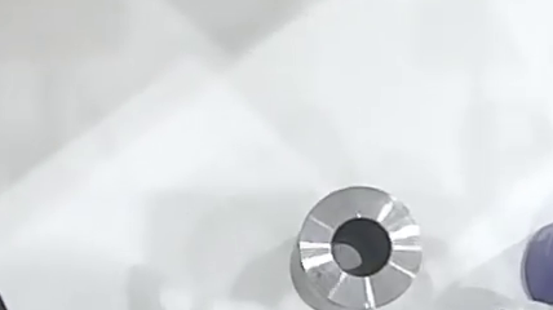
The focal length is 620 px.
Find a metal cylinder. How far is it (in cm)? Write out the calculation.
Location: (357, 252)
Opposite edges: (292, 251), (421, 251)
Apparent span = 421 − 292 = 129 px
True span ≈ 4.0 cm
Depth = focal length × true span ÷ apparent span = 620 × 4.0 ÷ 129 = 19.2 cm
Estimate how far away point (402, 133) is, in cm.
24.7
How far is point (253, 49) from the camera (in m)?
0.245
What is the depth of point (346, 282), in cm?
19.2
